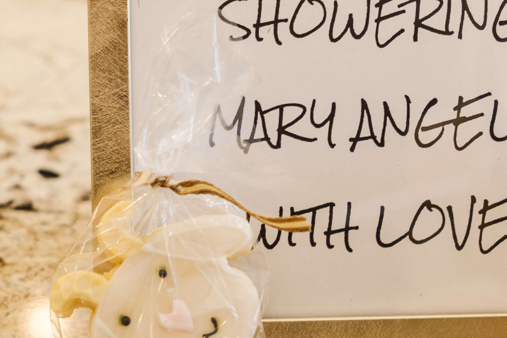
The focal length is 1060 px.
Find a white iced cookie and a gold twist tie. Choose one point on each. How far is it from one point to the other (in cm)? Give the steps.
White iced cookie: pixel (173, 315), depth ≈ 39.2 cm
Gold twist tie: pixel (218, 193), depth ≈ 41.6 cm
Offset in the image plane ≈ 4.4 cm
Depth offset = 41.6 - 39.2 = 2.4 cm
Distance = sqrt(offset in the image plane^2 + depth offset^2) = sqrt(4.4^2 + 2.4^2) = 5.0 cm
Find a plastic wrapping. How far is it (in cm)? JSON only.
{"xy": [165, 258], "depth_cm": 39.6}
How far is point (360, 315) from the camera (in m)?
0.44
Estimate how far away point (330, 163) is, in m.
0.44
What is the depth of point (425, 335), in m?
0.44
